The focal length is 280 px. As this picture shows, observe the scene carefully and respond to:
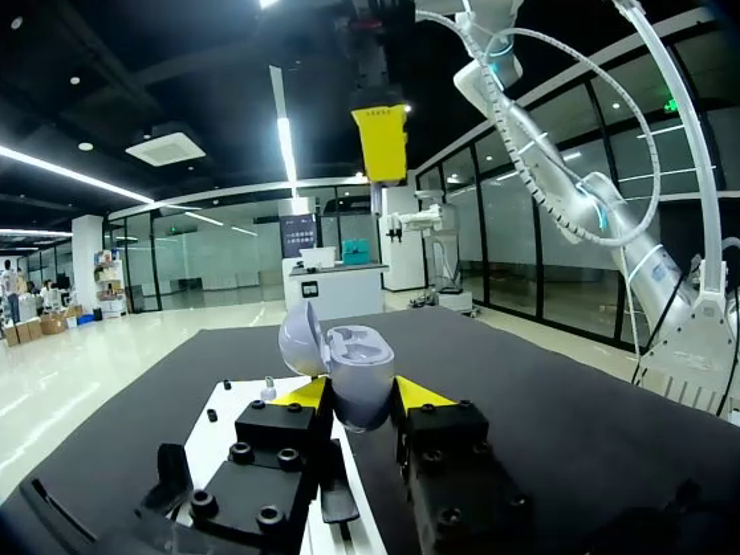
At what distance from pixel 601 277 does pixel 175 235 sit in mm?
6024

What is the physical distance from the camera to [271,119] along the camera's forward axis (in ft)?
8.98

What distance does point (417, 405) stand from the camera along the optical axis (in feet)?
0.32

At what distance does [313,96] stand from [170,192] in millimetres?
3327

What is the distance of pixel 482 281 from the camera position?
3.33 m

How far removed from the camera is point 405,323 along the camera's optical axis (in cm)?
61.5

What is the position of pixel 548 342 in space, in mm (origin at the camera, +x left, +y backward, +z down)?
(-1441, -1886, 529)

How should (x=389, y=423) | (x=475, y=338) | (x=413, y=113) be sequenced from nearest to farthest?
(x=389, y=423) < (x=475, y=338) < (x=413, y=113)

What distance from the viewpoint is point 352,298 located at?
216.3 centimetres

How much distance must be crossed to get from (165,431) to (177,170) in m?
4.46

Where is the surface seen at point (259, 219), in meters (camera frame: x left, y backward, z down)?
(1.888, -4.436, -0.992)

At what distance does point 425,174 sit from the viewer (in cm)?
435.4

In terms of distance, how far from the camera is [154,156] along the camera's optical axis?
2.42 meters

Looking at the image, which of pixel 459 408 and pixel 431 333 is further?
pixel 431 333

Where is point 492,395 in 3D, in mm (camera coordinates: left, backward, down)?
(-137, -271, 132)

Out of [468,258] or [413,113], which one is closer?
[413,113]

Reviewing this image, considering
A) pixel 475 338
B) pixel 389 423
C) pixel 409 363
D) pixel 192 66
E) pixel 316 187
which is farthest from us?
pixel 316 187

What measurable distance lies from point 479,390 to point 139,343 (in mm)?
3433

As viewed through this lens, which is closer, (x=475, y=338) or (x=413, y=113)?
(x=475, y=338)

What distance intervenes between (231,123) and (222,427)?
341.5 cm

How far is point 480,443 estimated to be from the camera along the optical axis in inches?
3.06

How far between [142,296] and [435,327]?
5.63 metres

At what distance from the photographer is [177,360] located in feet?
1.38
